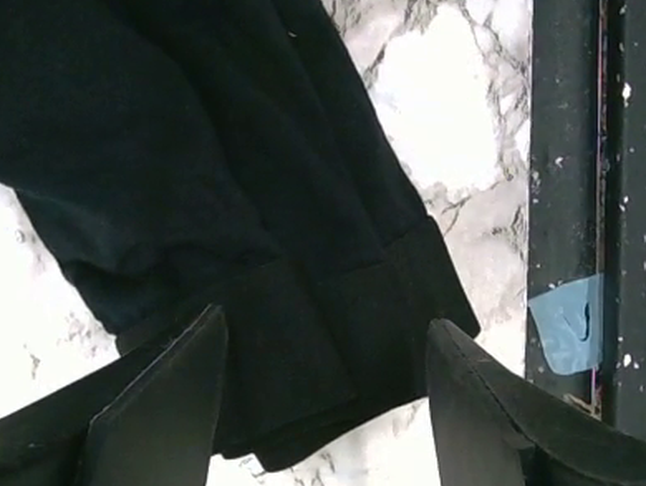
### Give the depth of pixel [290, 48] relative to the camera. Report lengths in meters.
Approx. 0.177 m.

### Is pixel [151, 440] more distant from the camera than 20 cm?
Nope.

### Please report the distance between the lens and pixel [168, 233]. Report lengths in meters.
Approx. 0.164 m.

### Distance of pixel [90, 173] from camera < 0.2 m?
Yep.

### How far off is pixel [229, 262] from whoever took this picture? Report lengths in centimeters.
Approx. 16.7 cm.

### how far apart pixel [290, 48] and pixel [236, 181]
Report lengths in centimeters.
Approx. 3.9 cm.

